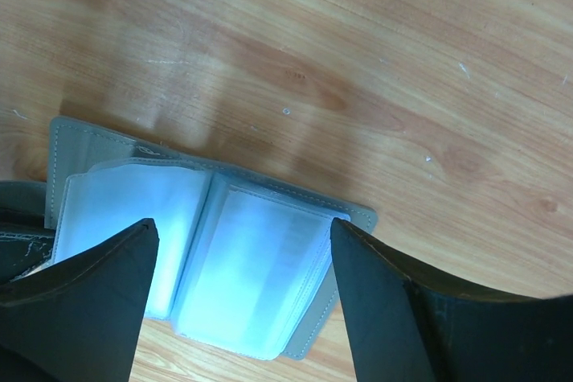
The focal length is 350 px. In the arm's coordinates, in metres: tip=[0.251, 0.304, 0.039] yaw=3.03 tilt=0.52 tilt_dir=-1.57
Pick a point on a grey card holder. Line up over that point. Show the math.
Grey card holder: at (87, 145)
Spot straight below the gripper: (232, 217)
Error right in the image: about -0.066 m
Error up in the image: about 0.034 m
Image right, in the arm's axes = (cos(yaw), sin(yaw)) = (cos(3.03), sin(3.03)) = (-0.994, 0.111)
Image up, in the arm's axes = (-sin(yaw), cos(yaw)) = (-0.111, -0.994)
Move = error right * image right + error up * image up = -0.066 * (-0.994, 0.111) + 0.034 * (-0.111, -0.994) = (0.062, -0.041) m
Target = tip + move = (0.251, 0.304) + (0.062, -0.041) = (0.313, 0.263) m
Distance to move = sqrt(0.062^2 + (-0.041)^2) = 0.074 m
Lined up before moving (within 0.02 m)? 0.074 >= 0.02, so no
